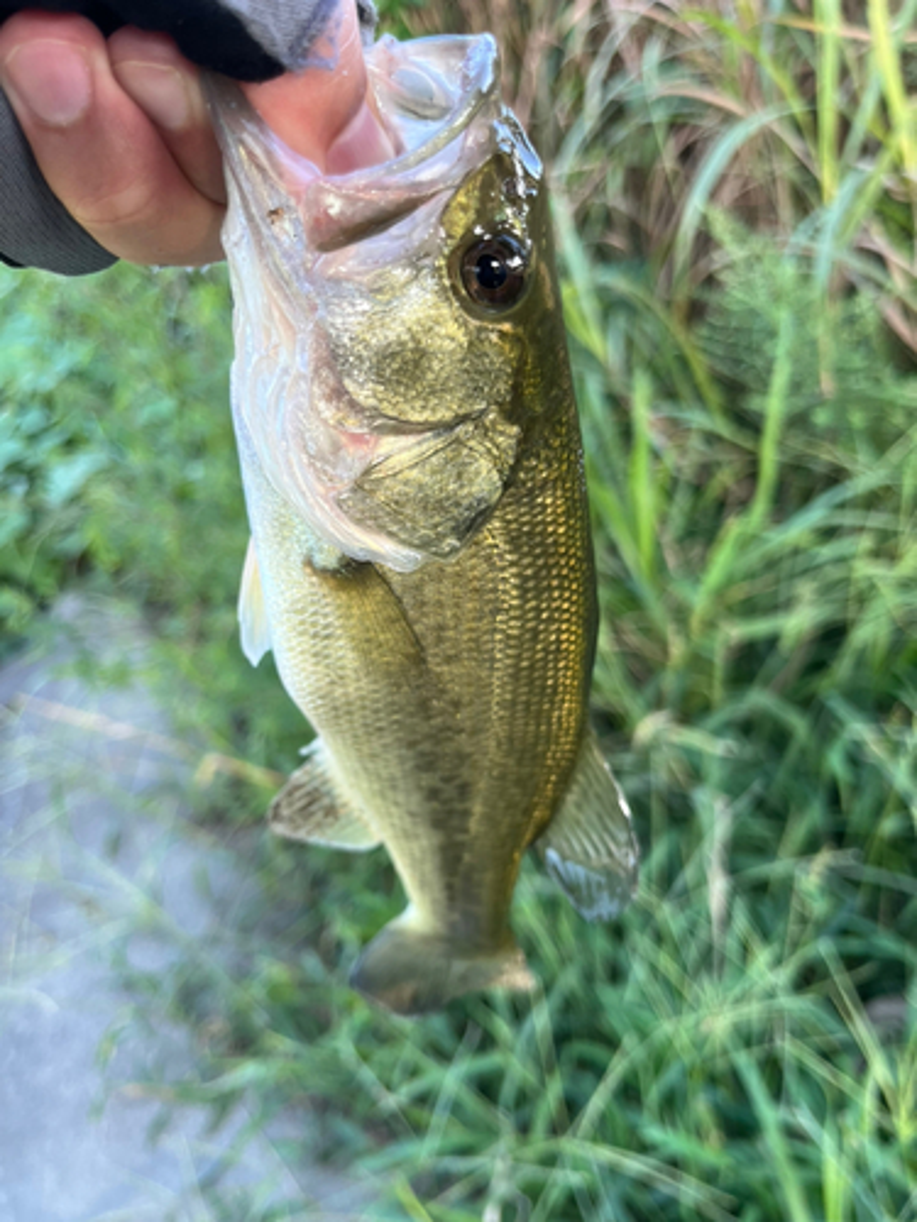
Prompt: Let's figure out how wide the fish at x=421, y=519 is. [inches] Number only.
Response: 2.9

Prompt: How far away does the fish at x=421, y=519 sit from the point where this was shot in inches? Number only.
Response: 9.7

